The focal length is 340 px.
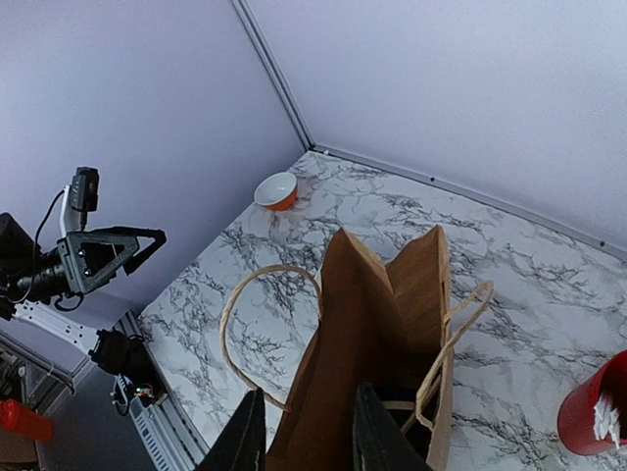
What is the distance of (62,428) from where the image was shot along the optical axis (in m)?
0.642

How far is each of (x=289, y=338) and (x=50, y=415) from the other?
79.1 centimetres

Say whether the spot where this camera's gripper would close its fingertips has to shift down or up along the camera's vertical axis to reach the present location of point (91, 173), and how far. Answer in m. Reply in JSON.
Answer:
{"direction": "up", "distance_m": 0.123}

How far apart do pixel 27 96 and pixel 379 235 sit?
0.824 metres

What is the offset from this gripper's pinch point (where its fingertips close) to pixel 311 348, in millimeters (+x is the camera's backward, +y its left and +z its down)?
(-152, -3, 36)

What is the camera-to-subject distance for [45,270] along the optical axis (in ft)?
1.048

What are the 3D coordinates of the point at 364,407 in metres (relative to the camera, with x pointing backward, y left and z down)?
(-0.081, -0.016, 0.046)

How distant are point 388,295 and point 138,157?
0.685 m

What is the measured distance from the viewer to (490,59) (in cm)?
43.4

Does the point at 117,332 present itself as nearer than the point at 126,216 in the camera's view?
Yes

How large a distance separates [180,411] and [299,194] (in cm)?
59.4

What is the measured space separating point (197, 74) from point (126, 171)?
0.297 metres

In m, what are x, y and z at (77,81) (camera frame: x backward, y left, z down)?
(-0.577, 0.501, -0.332)

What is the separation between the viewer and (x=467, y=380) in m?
0.436

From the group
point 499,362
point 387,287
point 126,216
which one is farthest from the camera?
point 126,216

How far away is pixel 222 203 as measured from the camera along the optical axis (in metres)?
0.940

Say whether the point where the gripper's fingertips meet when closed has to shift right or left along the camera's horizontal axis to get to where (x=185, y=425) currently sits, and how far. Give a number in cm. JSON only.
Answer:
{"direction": "left", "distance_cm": 23.3}

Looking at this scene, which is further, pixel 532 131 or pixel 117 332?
pixel 117 332

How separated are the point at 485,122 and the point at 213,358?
0.696 metres

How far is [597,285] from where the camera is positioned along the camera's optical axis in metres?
0.423

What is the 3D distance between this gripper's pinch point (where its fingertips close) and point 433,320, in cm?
28.9

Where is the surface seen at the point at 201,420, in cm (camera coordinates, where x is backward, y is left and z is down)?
(-55.2, 19.7, 35.4)

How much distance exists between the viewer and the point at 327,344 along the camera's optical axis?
281 millimetres

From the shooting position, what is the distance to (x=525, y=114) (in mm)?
454

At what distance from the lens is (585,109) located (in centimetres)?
36.0

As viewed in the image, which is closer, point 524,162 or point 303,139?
point 524,162

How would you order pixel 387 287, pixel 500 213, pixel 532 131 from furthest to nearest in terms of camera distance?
pixel 500 213, pixel 532 131, pixel 387 287
